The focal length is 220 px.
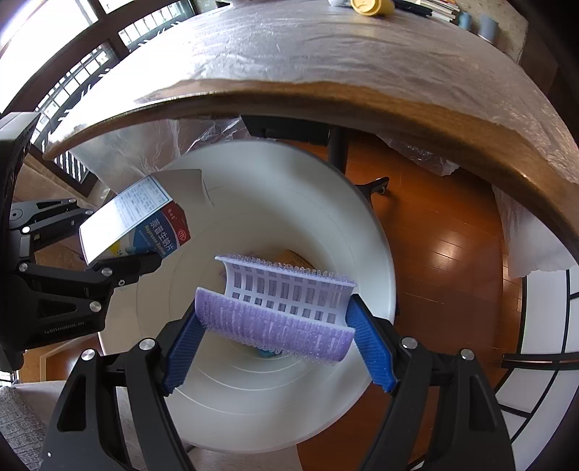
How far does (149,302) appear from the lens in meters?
0.230

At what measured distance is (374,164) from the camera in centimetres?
101.3

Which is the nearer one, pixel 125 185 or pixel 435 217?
pixel 125 185

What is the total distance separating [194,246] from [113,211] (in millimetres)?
145

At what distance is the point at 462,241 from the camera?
0.809 meters

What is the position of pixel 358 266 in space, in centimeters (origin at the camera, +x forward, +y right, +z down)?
(16.9, 6.3, 1.7)

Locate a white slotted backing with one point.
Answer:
(286, 308)

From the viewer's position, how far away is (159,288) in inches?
9.68

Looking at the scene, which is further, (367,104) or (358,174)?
(358,174)

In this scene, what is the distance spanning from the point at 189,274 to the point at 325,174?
212mm

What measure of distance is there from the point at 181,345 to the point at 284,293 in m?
0.058

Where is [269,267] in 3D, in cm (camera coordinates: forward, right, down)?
(11.2, -0.5, 1.2)

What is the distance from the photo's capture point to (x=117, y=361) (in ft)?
0.198

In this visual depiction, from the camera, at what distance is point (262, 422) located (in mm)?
140

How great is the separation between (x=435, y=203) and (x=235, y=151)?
3.521ft

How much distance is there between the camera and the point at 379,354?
7.1 centimetres

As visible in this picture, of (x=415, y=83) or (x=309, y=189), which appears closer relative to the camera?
(x=415, y=83)

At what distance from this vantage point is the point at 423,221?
0.877 metres
